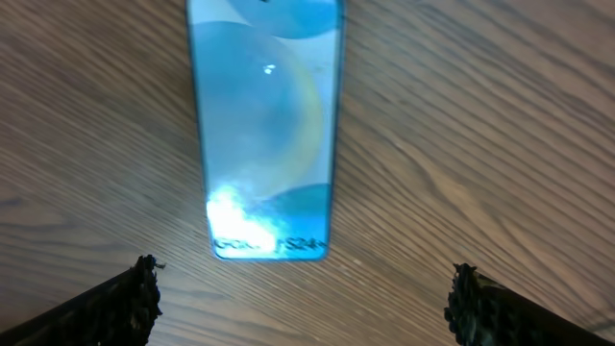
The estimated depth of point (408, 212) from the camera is 20.5 centimeters.
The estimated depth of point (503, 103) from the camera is 17.9 centimeters.
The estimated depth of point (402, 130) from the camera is 18.3 centimeters.
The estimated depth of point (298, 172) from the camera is 18.1 centimeters.
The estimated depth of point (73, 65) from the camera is 16.3 centimeters.
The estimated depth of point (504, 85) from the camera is 17.5 centimeters.
